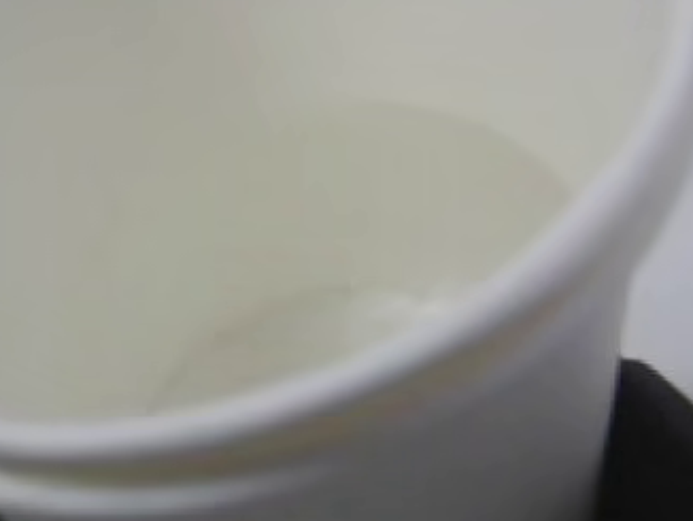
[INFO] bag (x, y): no bag visible
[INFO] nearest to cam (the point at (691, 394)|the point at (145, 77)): point at (145, 77)
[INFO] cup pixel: (245, 203)
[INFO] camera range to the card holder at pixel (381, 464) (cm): not visible
